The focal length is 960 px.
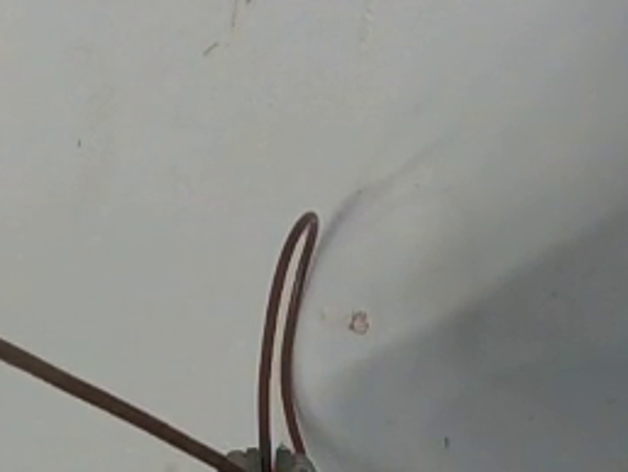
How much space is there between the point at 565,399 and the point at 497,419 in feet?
0.039

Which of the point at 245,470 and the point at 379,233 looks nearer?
the point at 245,470

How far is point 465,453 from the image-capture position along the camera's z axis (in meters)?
0.164

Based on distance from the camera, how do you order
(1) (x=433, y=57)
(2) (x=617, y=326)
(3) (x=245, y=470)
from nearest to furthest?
(3) (x=245, y=470), (2) (x=617, y=326), (1) (x=433, y=57)

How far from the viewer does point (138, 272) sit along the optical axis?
0.639ft

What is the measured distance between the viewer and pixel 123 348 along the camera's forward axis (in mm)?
192

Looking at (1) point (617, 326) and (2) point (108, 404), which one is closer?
(1) point (617, 326)

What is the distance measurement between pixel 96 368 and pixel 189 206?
38mm

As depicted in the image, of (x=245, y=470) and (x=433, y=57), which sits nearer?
(x=245, y=470)

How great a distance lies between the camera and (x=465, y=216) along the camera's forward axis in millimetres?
175

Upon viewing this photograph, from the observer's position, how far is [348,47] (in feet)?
0.624

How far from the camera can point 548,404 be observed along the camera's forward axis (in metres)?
0.162

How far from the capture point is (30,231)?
20.6cm

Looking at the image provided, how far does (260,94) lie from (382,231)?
0.039m

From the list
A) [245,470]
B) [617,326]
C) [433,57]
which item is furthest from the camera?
[433,57]

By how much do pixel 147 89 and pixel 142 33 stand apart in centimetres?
1.3

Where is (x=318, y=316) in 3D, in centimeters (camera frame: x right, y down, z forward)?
(0.1, 1.5, 17.9)

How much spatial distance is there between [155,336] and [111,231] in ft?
0.082

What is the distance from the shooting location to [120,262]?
197mm

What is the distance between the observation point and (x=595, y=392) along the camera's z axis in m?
0.160

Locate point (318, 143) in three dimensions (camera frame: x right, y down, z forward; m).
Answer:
(0.001, -0.017, 0.188)

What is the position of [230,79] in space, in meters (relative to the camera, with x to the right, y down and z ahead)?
(-0.017, -0.031, 0.198)

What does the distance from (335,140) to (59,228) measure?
0.063m
